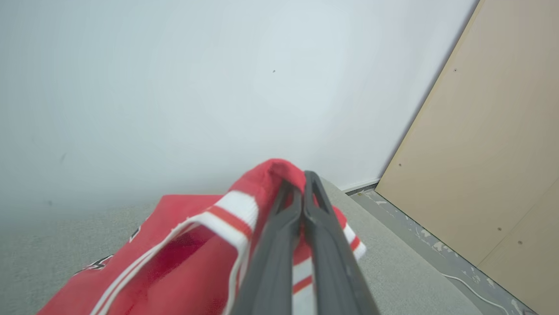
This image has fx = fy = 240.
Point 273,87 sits 61.7 cm from the camera.
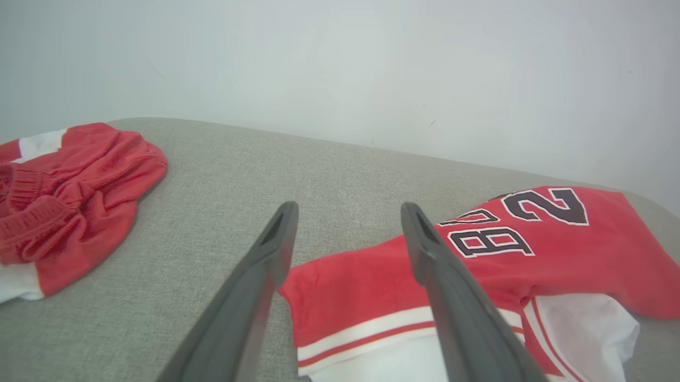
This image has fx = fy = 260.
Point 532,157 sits 63.8 cm from the camera.
